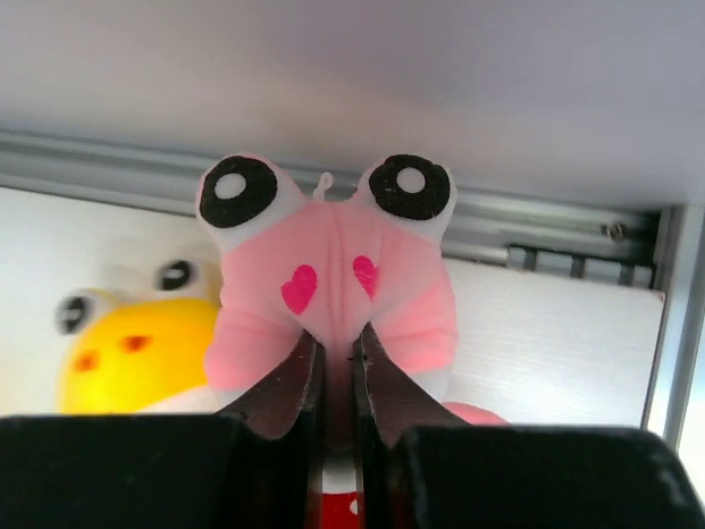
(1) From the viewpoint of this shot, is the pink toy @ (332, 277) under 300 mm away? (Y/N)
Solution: Y
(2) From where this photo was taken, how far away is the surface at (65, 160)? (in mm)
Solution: Approx. 334 mm
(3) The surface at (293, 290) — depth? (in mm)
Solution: Approx. 134 mm
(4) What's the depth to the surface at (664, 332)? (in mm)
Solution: Approx. 260 mm
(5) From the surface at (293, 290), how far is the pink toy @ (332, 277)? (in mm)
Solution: Approx. 12 mm
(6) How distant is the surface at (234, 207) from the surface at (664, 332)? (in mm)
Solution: Approx. 257 mm
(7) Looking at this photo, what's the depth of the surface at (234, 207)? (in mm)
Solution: Approx. 149 mm
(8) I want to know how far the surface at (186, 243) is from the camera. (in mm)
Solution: Approx. 310 mm
